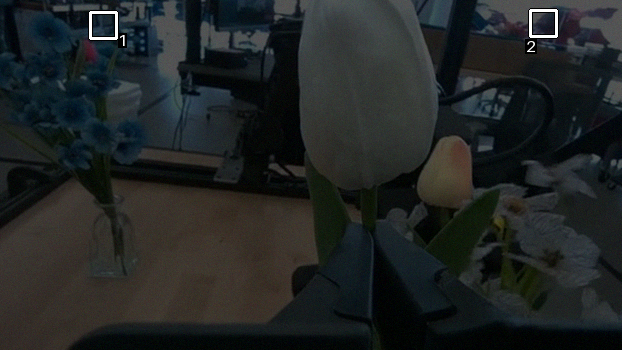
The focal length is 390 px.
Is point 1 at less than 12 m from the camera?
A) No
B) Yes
B

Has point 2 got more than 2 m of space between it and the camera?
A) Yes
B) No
A

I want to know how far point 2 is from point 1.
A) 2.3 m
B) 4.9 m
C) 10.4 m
B

